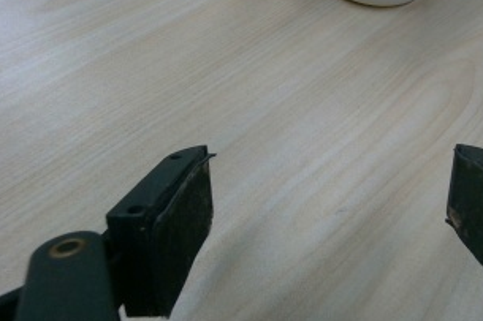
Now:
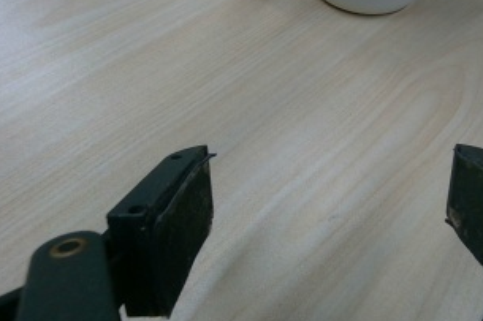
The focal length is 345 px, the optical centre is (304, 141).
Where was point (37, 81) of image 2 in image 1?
[39, 66]
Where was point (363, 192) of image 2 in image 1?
[371, 185]
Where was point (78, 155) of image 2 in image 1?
[80, 142]
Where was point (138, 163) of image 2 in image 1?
[142, 152]
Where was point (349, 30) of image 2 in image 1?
[357, 22]
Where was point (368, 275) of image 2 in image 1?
[375, 270]
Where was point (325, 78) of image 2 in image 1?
[333, 69]
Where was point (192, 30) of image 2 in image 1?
[198, 19]
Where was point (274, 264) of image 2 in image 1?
[280, 257]
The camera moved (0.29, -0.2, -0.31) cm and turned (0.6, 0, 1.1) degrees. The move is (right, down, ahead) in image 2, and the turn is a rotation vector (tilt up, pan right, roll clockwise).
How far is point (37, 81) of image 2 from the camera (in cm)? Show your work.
In image 1: (39, 66)
Lens distortion: small
With the camera's turn undone = (39, 66) rotated by (-0.6, 0, -1.1) degrees = (38, 75)
Parallax in y = 75 - 81 = -6 px, too small to triangulate
Depth by eye ~ 16.3 cm
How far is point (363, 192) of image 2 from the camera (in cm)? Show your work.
In image 1: (371, 185)
Lens distortion: small
With the camera's turn undone = (371, 185) rotated by (-0.6, 0, -1.1) degrees = (372, 187)
Parallax in x = 372 - 363 = 9 px, too small to triangulate
Depth by eye ~ 13.9 cm
